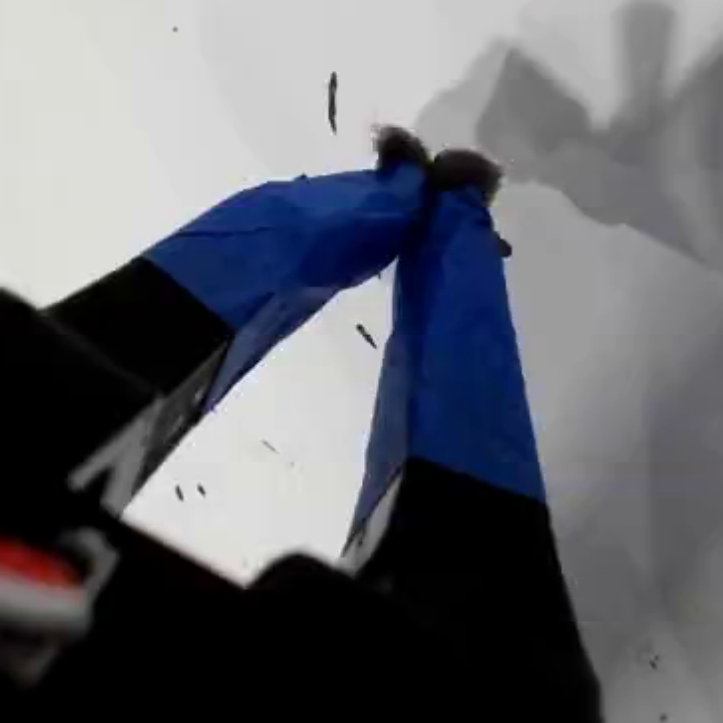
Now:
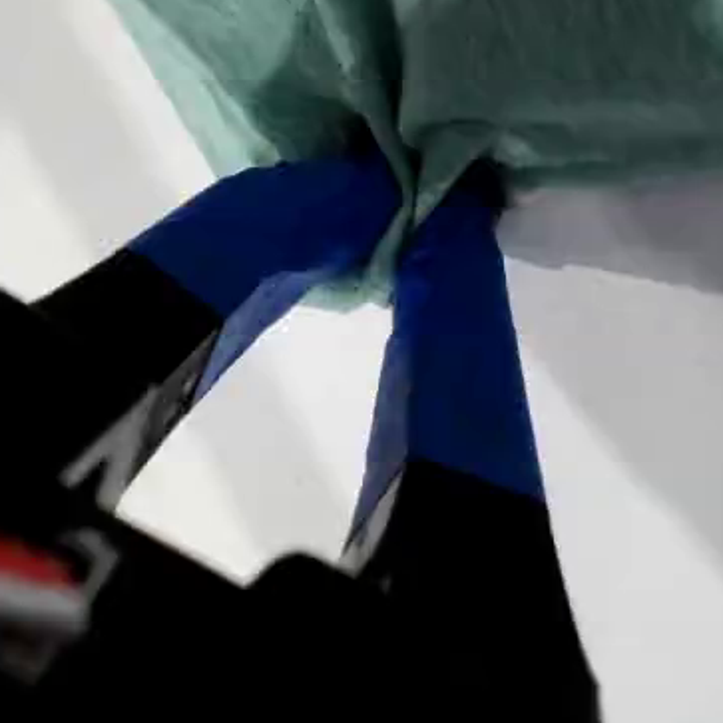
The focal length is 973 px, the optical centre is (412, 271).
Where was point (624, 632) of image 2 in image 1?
[68, 198]
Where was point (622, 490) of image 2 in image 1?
[38, 71]
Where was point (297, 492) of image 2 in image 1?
out of view
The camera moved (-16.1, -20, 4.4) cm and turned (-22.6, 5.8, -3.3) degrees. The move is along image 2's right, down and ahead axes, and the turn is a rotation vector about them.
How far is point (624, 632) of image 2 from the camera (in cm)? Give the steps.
In image 1: (68, 198)
Lens distortion: small
With the camera's turn undone = (68, 198) rotated by (22.6, -5.8, 3.3) degrees = (-83, -264)
Parallax in y = -264 − 632 = -896 px
Pixels from centre = -264 − 271 = -535 px
Depth = (focal length × move down − pixels from centre × move ahead) / parallax = (973 × (-20) − (-535) × 4.4) / (-896) = (-19460 − (-2354)) / (-896) = -17106 / (-896) = 19.1 cm
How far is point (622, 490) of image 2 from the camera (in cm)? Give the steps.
In image 1: (38, 71)
Lens distortion: small
With the camera's turn undone = (38, 71) rotated by (22.6, -5.8, 3.3) degrees = (-141, -448)
Parallax in y = -448 − 490 = -938 px
Pixels from centre = -448 − 271 = -719 px
Depth = (focal length × move down − pixels from centre × move ahead) / parallax = (973 × (-20) − (-719) × 4.4) / (-938) = (-19460 − (-3163.6)) / (-938) = -16296.4 / (-938) = 17.4 cm
